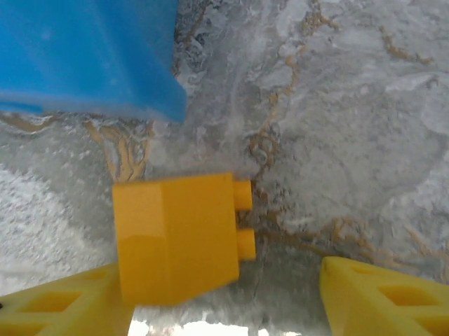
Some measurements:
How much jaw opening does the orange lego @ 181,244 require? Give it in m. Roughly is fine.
Maybe 0.04 m.
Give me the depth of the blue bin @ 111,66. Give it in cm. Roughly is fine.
Roughly 4 cm.
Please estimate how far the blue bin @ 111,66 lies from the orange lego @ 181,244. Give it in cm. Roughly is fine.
Just about 5 cm.
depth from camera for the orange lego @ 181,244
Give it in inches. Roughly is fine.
Roughly 3 in.
